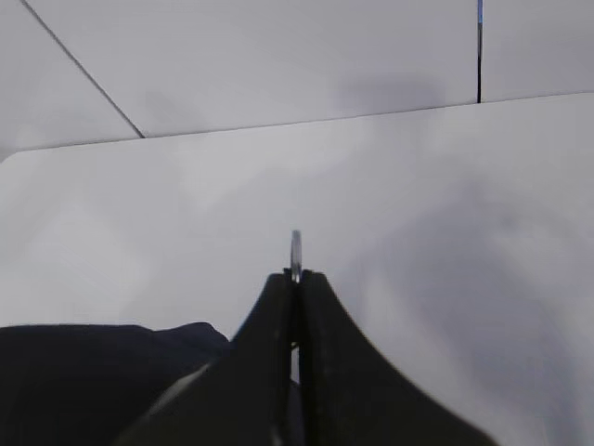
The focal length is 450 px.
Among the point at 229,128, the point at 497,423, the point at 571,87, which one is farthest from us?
the point at 229,128

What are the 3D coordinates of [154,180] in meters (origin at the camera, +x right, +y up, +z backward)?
(-0.166, 0.029, -0.524)

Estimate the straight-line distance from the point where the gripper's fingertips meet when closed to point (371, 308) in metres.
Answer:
0.260

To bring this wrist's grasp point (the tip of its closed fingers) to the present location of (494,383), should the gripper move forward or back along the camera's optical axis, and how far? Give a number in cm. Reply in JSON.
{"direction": "forward", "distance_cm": 19.2}

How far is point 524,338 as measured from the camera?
0.320 metres

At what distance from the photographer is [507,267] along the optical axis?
348mm

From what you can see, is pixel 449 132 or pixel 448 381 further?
pixel 449 132

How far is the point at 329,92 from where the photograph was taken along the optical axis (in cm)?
45.1

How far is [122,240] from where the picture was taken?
19.41 inches

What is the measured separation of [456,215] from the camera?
381mm

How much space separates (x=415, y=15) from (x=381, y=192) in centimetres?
14.9

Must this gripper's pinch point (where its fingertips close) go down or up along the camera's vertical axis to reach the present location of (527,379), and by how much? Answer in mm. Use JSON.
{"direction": "down", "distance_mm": 90}

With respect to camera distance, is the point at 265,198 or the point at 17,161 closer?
the point at 265,198

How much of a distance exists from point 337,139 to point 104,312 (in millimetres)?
288

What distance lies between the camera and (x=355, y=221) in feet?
1.345

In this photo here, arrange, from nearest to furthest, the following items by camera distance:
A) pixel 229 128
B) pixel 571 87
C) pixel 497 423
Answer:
pixel 497 423 < pixel 571 87 < pixel 229 128

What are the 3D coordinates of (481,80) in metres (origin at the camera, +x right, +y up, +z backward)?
(0.163, 0.113, -0.411)

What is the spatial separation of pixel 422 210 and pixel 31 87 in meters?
0.454

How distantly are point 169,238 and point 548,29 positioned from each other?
0.389m

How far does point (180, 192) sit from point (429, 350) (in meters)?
0.305

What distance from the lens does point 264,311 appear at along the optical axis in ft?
0.311

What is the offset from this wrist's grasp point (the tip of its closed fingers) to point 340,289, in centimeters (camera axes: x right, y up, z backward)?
(3.6, -4.5, -26.4)

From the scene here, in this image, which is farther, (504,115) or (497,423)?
(504,115)

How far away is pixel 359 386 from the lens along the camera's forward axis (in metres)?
0.070

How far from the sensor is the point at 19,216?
1.876 ft

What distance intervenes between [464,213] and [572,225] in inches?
3.02

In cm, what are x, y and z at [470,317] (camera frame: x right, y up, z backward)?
(12.7, -8.2, -33.9)
